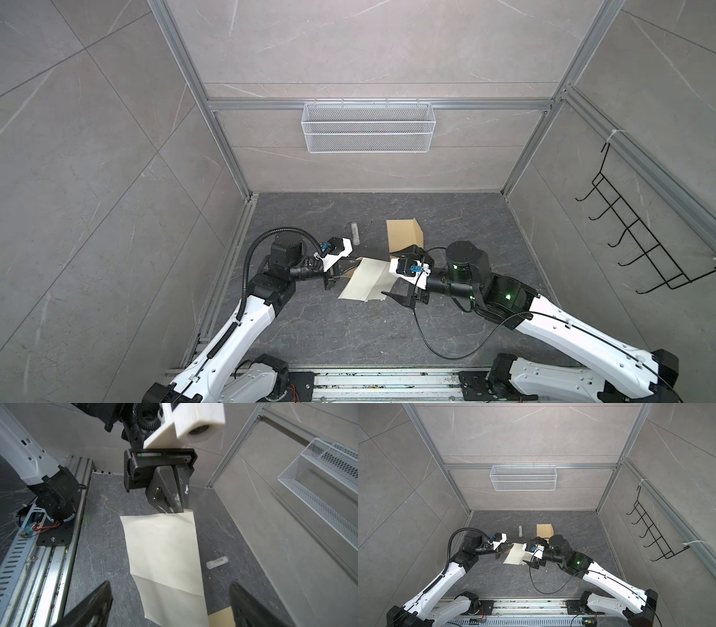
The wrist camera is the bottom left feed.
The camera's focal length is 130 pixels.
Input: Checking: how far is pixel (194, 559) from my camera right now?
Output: 140 mm, roughly.
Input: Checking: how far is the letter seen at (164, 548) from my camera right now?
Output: 146 mm, roughly.
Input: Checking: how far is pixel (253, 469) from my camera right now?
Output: 642 mm, roughly.
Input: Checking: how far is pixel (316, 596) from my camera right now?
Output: 430 mm, roughly.
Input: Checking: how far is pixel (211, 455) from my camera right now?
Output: 748 mm, roughly.
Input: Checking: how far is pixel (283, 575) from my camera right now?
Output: 511 mm, roughly.
